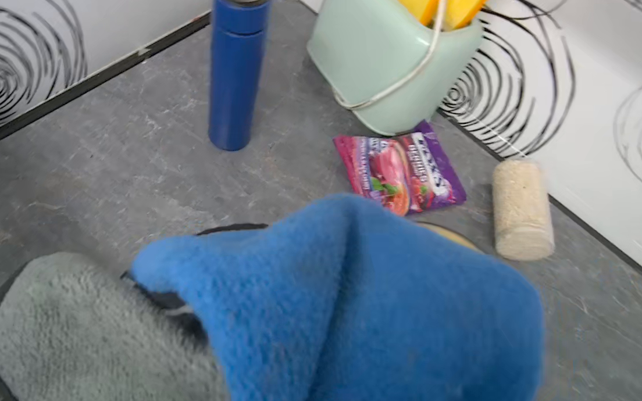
1. Where along the depth axis is the point at <488, 218>, counting from the camera, in m? A rough figure will do. Digits only.
0.63
2. Compute the norm of the vector from the point at <488, 218> to the point at <410, 217>. Answer in m. A rough figure will do. Digits only.
0.12
3. How far back from the lens is the point at <41, 34>, in m? A rough figure will do. Digits only.
0.50
4. How long would a straight line from the point at <397, 132> to the point at <107, 224> be, in m? A rough figure will do. Digits only.
0.43
5. How far from the camera would you say the point at <105, 225> is, in m? A rough figure will do. Digits only.
0.46
6. Give me the depth of the point at <107, 224>. Answer in m. A rough figure will do. Digits only.
0.46
